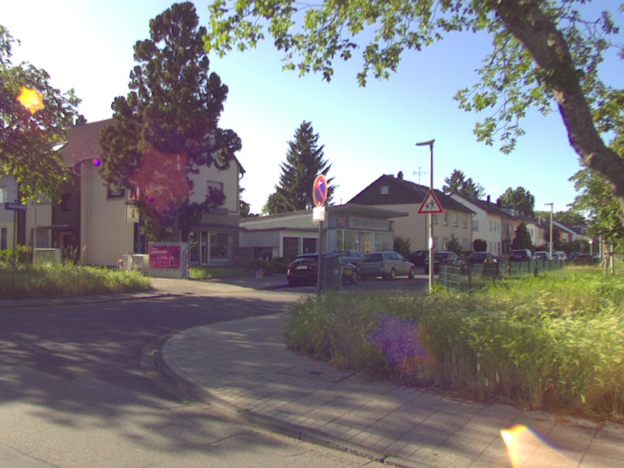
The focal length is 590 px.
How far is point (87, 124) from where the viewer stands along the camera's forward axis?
1576 inches

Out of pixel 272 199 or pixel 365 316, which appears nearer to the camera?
pixel 365 316

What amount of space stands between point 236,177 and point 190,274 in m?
13.2

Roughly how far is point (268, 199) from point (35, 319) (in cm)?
5243

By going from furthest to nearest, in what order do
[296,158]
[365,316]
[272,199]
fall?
[272,199]
[296,158]
[365,316]

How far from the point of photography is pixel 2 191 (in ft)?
125

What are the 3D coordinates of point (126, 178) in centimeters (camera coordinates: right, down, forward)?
(-887, -261, 2709)

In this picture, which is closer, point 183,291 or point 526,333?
point 526,333

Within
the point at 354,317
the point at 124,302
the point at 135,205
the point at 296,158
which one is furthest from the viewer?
the point at 296,158

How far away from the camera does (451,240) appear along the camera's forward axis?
235 ft

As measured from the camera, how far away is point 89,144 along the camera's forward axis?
35.8 metres

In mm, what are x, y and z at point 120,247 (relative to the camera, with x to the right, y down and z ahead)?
(-10893, 752, 32186)

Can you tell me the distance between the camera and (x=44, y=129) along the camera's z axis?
19.6m

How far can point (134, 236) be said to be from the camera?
1249 inches

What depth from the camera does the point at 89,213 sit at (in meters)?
33.5

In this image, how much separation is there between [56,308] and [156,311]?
120 inches

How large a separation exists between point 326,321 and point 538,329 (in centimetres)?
272

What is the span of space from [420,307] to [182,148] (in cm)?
2099

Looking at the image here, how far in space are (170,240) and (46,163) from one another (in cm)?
850

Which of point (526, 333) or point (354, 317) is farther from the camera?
point (354, 317)

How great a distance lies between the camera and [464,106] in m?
10.0

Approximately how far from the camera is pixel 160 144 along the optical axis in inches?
1010

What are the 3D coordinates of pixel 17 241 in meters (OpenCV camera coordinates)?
(-19.86, 0.55, 36.86)
